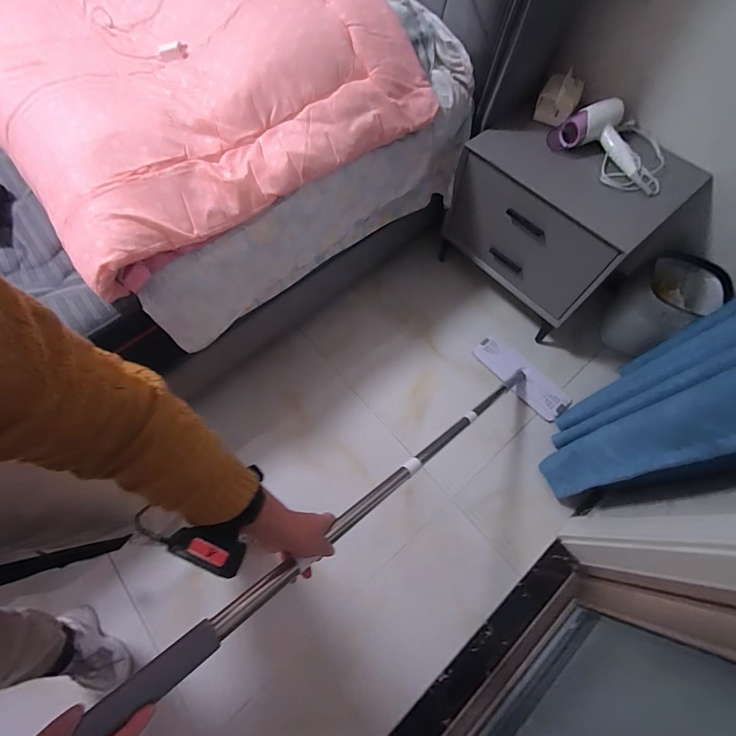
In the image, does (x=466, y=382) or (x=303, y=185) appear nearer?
(x=303, y=185)

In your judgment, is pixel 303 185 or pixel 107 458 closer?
pixel 107 458

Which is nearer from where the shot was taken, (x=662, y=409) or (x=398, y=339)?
(x=662, y=409)

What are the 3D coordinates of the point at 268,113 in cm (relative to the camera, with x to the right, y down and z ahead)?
(-20.7, -53.1, 74.9)

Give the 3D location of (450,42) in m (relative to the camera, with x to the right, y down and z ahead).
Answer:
(0.190, -0.752, 0.829)

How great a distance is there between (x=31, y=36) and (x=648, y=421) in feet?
5.36

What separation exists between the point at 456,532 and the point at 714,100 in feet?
3.94

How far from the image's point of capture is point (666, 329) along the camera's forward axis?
0.97 m

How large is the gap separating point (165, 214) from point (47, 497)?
499mm

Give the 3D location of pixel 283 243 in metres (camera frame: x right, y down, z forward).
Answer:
(-0.193, -0.285, 0.822)

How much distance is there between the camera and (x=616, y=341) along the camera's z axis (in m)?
1.12

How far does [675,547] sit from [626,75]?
1.03m

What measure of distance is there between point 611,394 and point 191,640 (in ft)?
3.12

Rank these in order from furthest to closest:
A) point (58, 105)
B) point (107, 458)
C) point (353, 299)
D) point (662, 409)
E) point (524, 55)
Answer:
1. point (353, 299)
2. point (524, 55)
3. point (58, 105)
4. point (662, 409)
5. point (107, 458)

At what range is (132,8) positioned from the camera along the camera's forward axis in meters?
0.91

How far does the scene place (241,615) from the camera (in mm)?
393

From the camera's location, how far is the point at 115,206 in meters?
0.64

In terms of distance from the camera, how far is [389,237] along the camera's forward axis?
1088 mm

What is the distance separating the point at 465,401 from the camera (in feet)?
3.96

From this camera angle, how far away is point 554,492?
97.0 cm

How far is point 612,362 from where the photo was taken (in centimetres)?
116.3

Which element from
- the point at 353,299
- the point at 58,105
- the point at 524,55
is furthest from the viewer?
the point at 353,299

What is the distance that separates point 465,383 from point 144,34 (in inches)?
50.87
